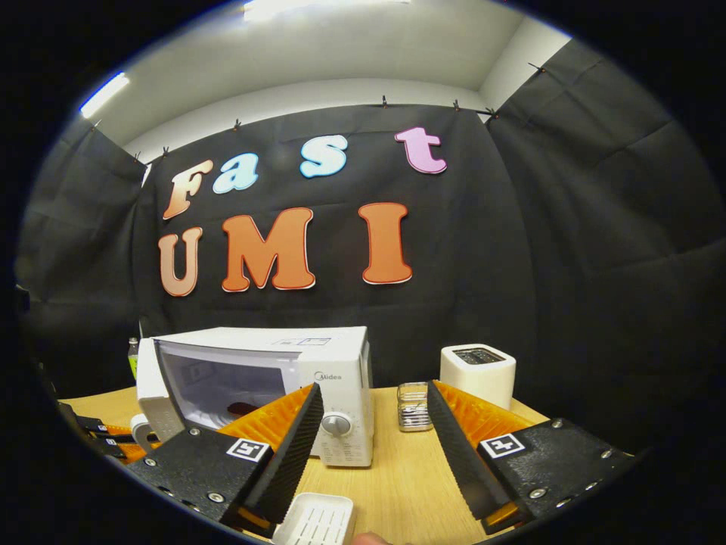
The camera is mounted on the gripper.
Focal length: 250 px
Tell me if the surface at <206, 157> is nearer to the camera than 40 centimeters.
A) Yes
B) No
B
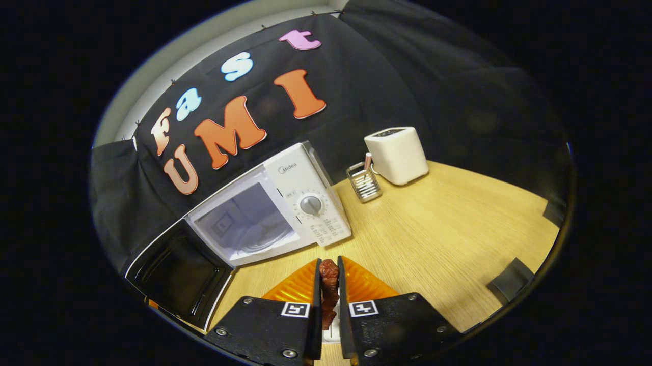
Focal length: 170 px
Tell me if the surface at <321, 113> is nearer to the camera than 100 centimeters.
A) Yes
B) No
A
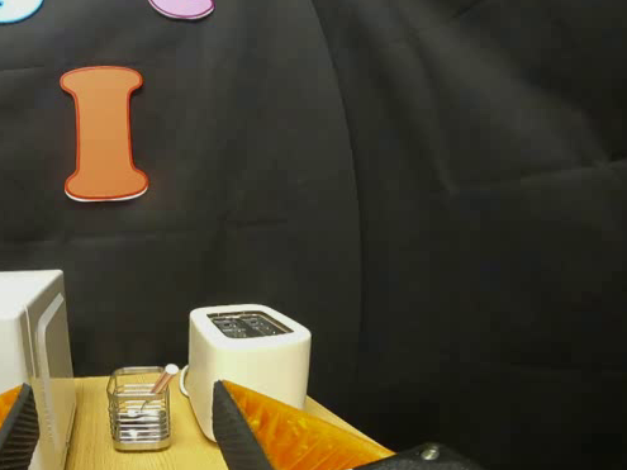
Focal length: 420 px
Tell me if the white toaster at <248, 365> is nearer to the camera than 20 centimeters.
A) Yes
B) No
B
